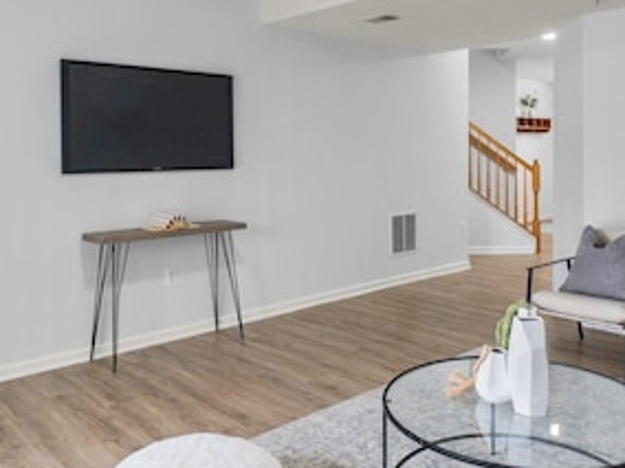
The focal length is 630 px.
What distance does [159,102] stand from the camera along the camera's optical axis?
423 centimetres

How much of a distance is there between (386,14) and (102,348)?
295cm

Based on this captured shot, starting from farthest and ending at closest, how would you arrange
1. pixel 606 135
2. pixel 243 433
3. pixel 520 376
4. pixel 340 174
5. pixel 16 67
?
1. pixel 340 174
2. pixel 606 135
3. pixel 16 67
4. pixel 243 433
5. pixel 520 376

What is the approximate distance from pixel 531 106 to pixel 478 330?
7.30 meters

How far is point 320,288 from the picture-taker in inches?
215

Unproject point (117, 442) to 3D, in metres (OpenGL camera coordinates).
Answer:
(-0.86, -0.91, -3.00)

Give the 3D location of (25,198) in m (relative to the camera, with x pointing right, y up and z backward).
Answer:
(-1.68, 0.23, -3.81)

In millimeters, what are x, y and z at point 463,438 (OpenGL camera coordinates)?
(476, -626, -2025)

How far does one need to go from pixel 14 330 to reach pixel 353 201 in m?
2.90

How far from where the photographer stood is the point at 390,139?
5.92 metres

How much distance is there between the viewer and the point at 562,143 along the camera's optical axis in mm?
4801

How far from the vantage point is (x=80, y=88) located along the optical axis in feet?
12.7

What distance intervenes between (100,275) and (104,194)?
1.69 ft

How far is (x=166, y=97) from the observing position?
4.25 metres

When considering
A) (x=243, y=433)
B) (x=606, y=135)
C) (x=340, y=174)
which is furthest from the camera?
(x=340, y=174)

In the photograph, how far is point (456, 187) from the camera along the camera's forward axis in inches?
263

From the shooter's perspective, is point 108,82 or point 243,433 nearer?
point 243,433

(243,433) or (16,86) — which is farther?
(16,86)

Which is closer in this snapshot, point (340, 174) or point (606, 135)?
point (606, 135)

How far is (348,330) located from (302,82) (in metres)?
2.02

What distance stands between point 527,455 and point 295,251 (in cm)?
344

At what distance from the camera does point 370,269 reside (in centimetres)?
591

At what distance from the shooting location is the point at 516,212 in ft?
27.7
